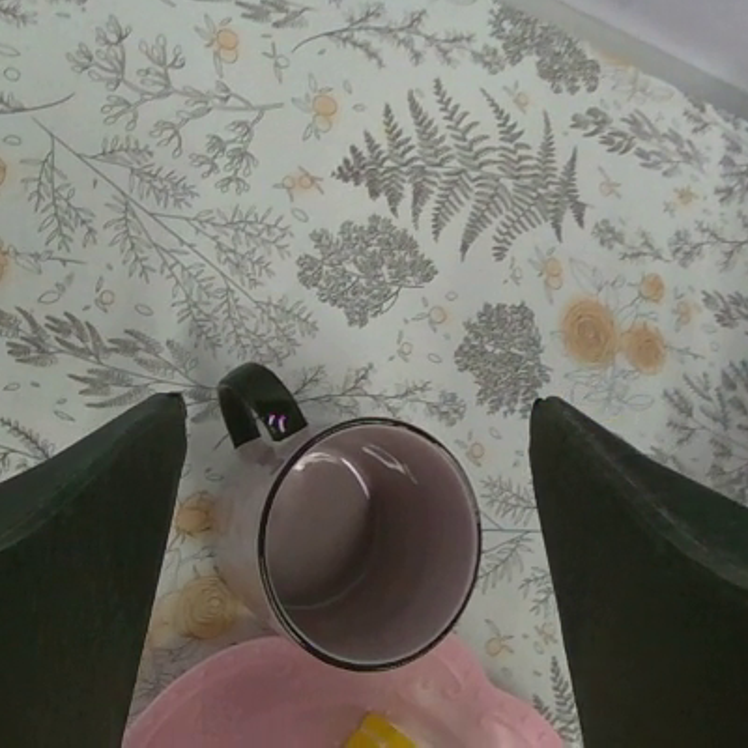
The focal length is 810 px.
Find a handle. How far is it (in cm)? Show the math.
Location: (253, 393)
Opposite edges: (238, 368), (274, 442)
Span in the image = √((274 - 238)² + (442 - 368)²) = 82 px
Actual span ≈ 3.1 cm
Depth = focal length × actual span / span in the image = 810 × 3.1 / 82 = 30.6 cm
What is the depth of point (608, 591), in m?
0.103
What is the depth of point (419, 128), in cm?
43.3
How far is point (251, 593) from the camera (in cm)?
30.9
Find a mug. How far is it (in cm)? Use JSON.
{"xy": [346, 515], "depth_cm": 36.9}
